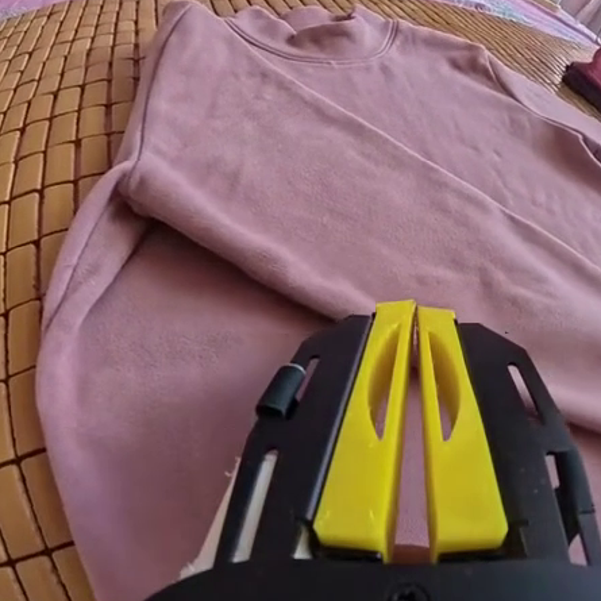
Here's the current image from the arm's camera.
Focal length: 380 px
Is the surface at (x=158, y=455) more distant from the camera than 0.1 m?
yes

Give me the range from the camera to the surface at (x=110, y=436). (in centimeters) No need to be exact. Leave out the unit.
15

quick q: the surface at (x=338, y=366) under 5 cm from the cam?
no

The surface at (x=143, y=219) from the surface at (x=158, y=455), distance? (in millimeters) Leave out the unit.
124

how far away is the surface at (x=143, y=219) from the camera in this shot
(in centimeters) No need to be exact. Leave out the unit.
21

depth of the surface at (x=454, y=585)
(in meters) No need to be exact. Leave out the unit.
0.04

